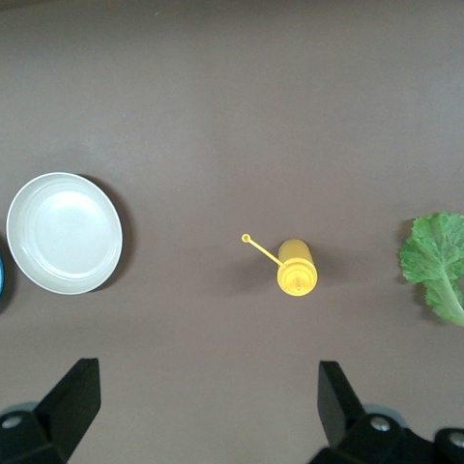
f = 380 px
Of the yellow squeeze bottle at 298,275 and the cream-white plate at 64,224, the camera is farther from the cream-white plate.
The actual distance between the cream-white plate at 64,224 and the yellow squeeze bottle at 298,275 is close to 40.2 centimeters.
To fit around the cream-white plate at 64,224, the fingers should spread 19.2 centimeters.
